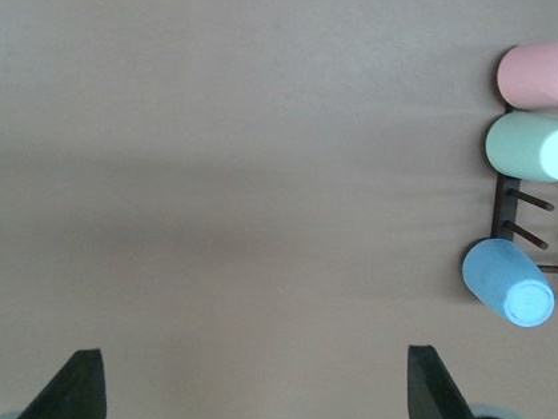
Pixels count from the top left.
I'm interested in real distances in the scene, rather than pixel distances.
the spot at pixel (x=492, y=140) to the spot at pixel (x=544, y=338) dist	273 millimetres.
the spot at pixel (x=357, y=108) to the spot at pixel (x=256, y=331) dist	310 millimetres.
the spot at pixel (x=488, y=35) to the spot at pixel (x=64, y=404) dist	602 millimetres.
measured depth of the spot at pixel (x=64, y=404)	127 millimetres.
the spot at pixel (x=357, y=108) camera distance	610 millimetres.
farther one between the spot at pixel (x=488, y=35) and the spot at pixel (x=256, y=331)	The spot at pixel (x=256, y=331).
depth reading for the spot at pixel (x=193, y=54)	603 millimetres.
